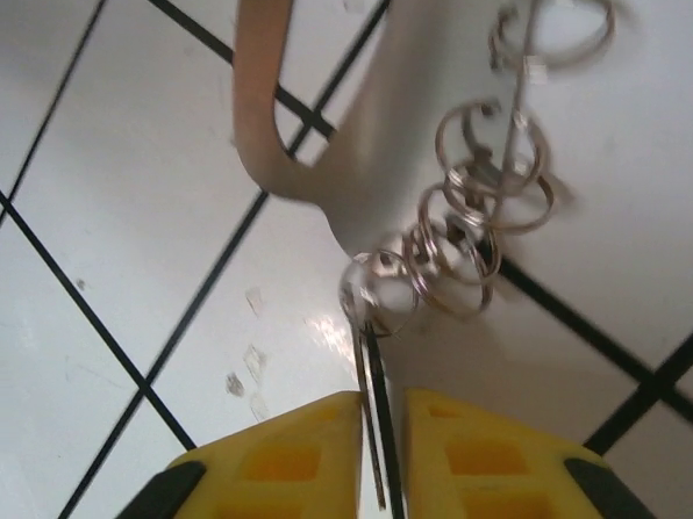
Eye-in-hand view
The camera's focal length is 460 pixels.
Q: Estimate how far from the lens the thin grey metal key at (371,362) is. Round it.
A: approximately 11 centimetres
